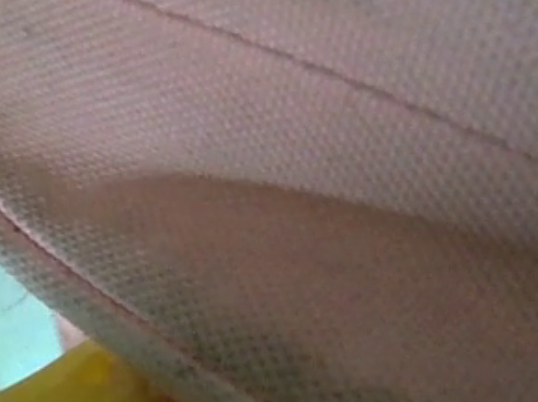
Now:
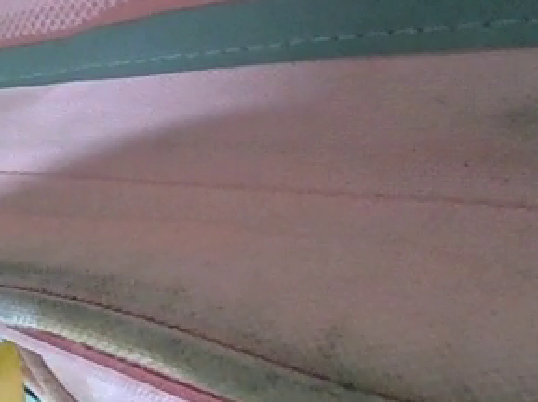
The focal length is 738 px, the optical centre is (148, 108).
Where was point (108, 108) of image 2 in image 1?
out of view
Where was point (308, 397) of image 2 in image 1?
moved
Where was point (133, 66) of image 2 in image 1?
out of view
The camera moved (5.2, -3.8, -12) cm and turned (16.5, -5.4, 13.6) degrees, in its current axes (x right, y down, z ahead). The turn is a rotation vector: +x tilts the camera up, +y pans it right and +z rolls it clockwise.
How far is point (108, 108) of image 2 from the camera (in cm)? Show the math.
Match in image 1: out of view, so can't triangulate
Estimated depth ≈ 13.1 cm
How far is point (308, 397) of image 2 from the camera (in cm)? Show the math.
Match in image 1: it moved, so can't triangulate
Estimated depth ≈ 7.6 cm
